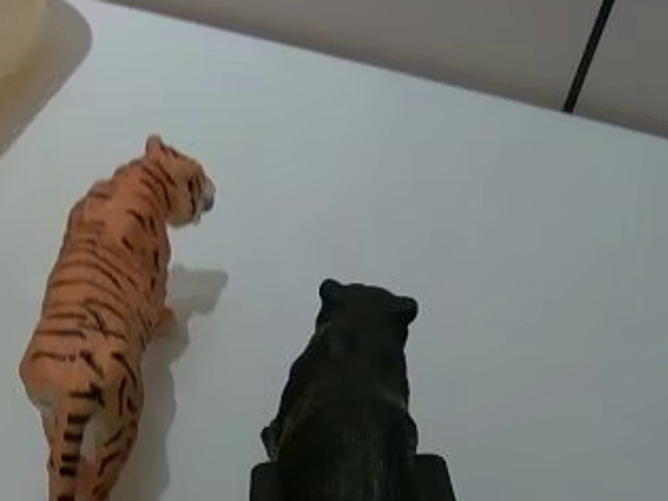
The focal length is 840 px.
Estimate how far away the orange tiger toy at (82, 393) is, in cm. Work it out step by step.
True size ≈ 2.5 cm
Edge pixels: (23, 377), (141, 410)
Apparent size = √((141 − 23)² + (410 − 377)²) = 123 px
Depth = focal length × true size / apparent size = 840 × 2.5 / 123 = 17.1 cm
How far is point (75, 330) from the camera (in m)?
0.17
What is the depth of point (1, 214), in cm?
26.1
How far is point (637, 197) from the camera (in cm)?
32.5
